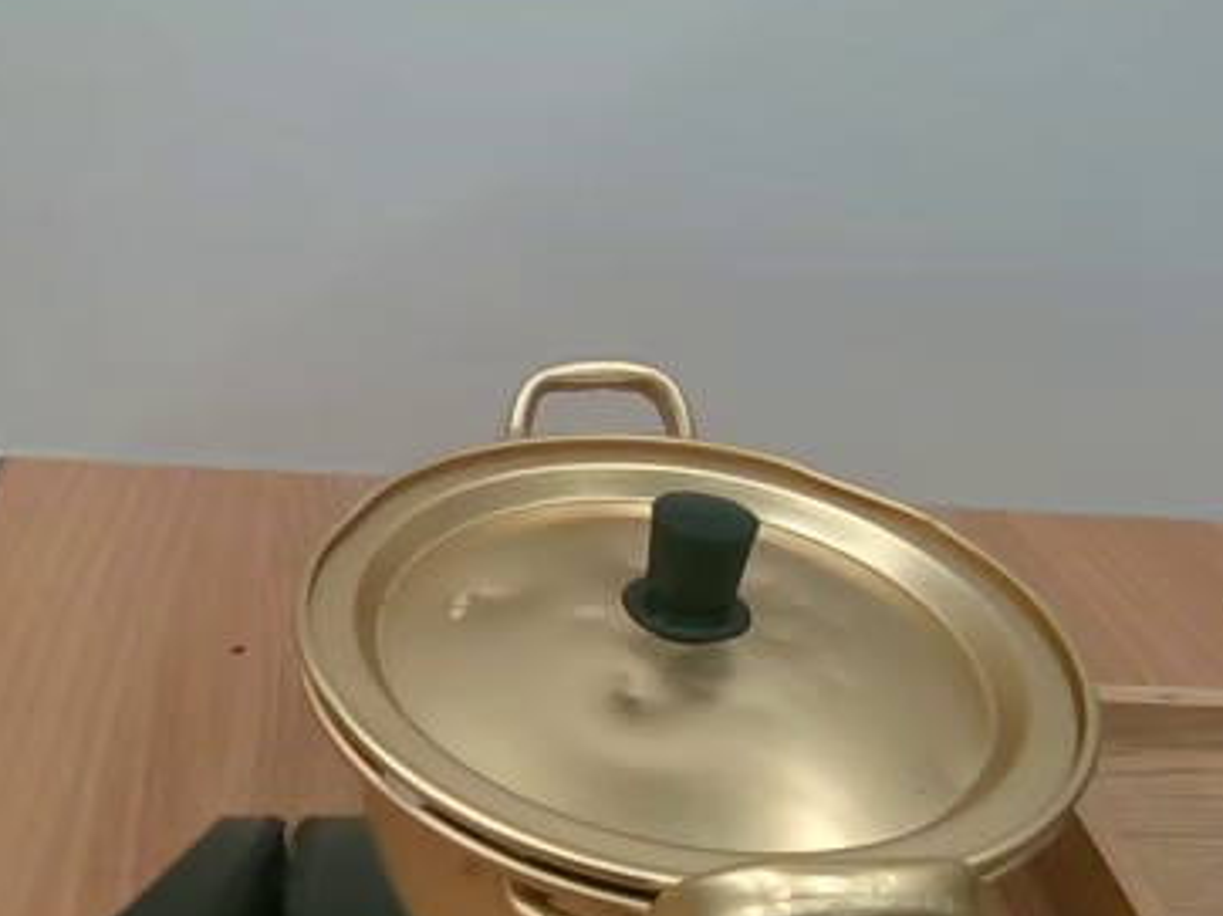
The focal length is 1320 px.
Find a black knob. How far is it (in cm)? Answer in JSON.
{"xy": [687, 599], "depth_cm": 27.5}
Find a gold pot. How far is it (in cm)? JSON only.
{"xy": [701, 728], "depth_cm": 25.3}
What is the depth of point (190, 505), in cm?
46.8
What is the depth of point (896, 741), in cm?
25.8
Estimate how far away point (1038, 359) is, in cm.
47.2
